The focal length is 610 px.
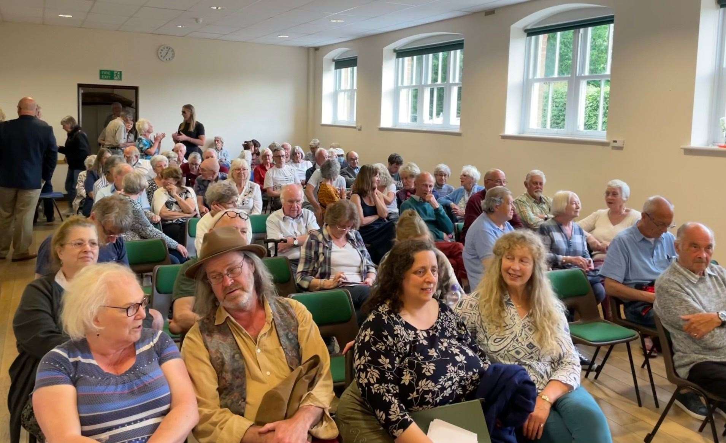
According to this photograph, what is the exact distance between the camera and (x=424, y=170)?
10359 millimetres

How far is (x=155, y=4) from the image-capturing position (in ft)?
29.1

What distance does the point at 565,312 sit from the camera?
11.1 feet

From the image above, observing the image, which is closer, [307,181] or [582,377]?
[582,377]

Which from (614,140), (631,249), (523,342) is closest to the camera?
(523,342)

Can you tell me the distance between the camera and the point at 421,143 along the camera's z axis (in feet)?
34.1

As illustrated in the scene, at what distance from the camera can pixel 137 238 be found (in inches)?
185

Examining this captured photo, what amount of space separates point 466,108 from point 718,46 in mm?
3755

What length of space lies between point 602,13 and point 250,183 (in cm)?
459

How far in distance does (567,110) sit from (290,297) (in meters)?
5.96

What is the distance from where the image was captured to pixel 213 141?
13148mm

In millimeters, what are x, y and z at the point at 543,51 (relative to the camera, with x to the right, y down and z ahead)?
(2453, -2316, 8234)

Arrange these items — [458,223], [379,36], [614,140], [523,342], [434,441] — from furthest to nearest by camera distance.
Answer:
[379,36] > [614,140] > [458,223] > [523,342] > [434,441]

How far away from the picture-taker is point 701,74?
238 inches

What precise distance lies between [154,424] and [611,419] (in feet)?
8.51

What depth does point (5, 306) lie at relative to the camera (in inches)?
204

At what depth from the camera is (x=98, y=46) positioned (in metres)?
11.8

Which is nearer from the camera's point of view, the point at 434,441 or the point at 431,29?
the point at 434,441

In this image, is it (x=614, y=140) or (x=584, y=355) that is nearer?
(x=584, y=355)

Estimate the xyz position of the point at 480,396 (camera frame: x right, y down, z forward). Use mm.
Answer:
(439, 653, 2258)

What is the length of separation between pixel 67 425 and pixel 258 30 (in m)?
10.5

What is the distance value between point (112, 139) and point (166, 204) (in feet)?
14.5

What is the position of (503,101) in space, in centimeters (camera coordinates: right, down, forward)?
(197, -167, 845)
